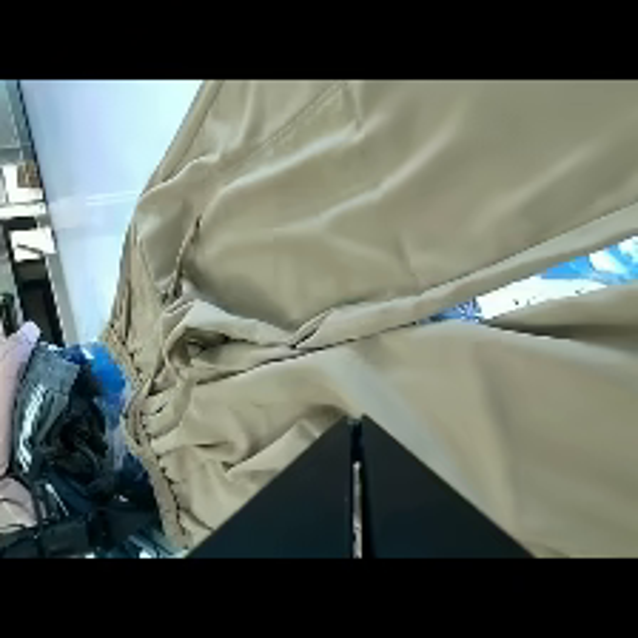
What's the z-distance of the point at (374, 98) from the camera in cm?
42.1
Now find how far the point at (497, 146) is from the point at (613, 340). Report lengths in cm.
12.1
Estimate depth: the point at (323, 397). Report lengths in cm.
52.4
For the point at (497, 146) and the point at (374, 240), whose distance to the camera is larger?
point at (374, 240)
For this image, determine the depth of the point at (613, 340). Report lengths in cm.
32.6
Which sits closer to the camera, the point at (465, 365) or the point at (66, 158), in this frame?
point at (465, 365)
